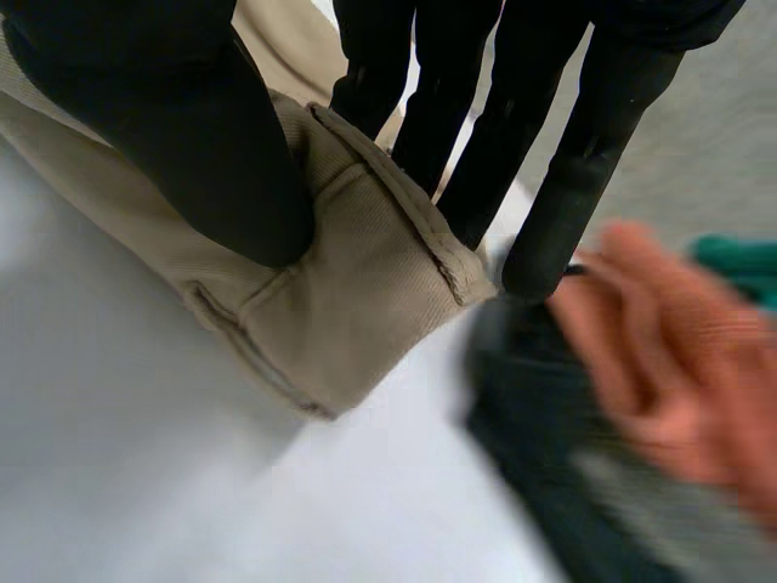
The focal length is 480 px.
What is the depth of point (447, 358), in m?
0.27
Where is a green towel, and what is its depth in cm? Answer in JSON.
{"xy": [746, 264], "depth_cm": 26.2}
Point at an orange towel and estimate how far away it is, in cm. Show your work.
Pixel: (678, 355)
Edge pixels: (640, 450), (741, 299)
Span in the image = √((741 - 640)² + (450 - 299)²) = 182 px
Real span ≈ 8.4 cm
Distance = focal length × real span / span in the image = 480 × 8.4 / 182 = 22.2 cm
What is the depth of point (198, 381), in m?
0.16
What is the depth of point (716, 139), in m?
0.53
